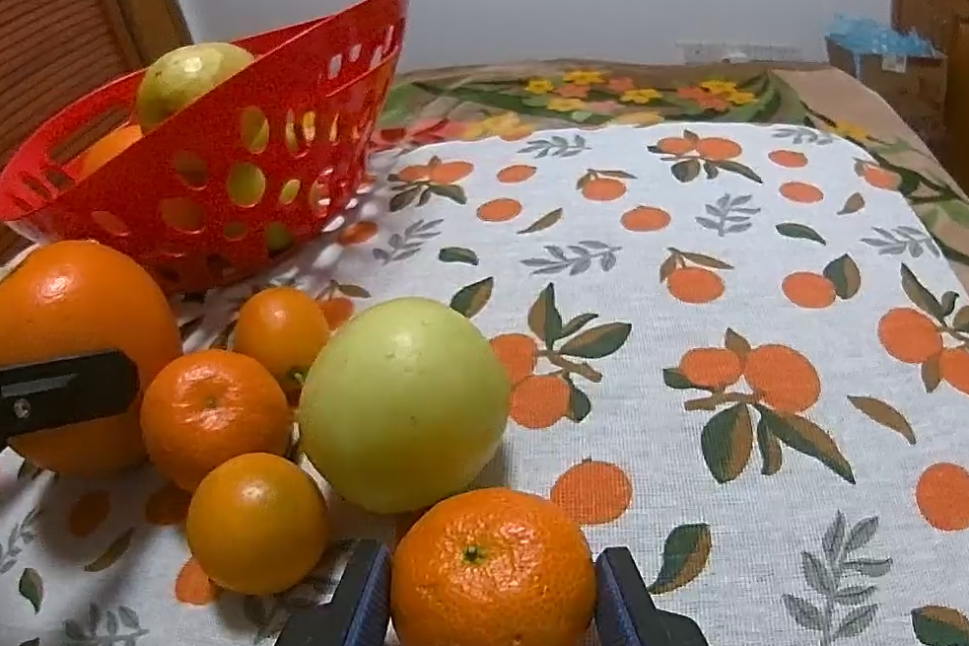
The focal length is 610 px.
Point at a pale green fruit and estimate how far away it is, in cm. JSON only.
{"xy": [402, 403], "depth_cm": 13.3}
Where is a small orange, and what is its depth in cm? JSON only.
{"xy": [491, 586], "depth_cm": 10.7}
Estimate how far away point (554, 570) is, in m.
0.109
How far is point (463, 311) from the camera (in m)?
0.221
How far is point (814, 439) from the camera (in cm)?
15.2
